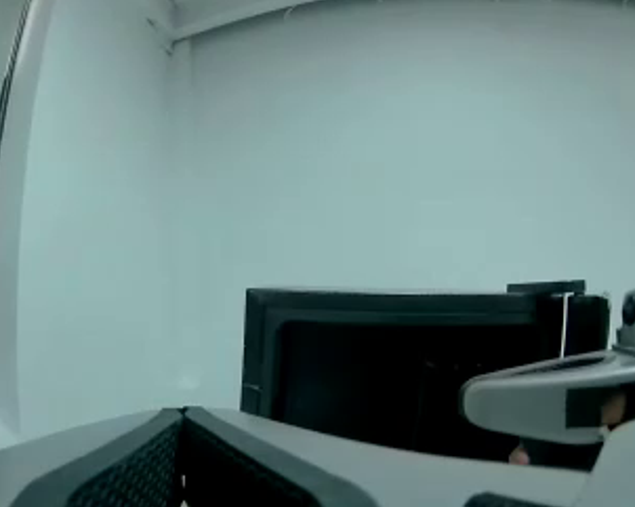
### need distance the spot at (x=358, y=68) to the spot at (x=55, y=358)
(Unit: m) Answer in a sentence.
Measured point to point, the spot at (x=358, y=68) and the spot at (x=55, y=358) are 2.09 m apart.

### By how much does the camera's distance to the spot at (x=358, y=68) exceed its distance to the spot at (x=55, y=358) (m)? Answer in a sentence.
The spot at (x=358, y=68) is more remote from the camera than the spot at (x=55, y=358) by 0.82 m.

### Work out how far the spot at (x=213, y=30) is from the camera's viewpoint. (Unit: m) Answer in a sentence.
From where the picture was taken, the spot at (x=213, y=30) is about 1.83 m away.

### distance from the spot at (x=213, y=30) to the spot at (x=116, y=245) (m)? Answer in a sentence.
The distance separating the spot at (x=213, y=30) and the spot at (x=116, y=245) is roughly 1.61 m.

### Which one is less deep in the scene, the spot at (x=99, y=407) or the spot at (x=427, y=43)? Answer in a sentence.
From the camera's viewpoint, the closer of the spot at (x=99, y=407) and the spot at (x=427, y=43) is the spot at (x=99, y=407).

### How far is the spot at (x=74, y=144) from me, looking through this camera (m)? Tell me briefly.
The spot at (x=74, y=144) sits 1.01 m from the camera.

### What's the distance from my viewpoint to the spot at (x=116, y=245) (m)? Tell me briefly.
The spot at (x=116, y=245) sits 1.28 m from the camera.

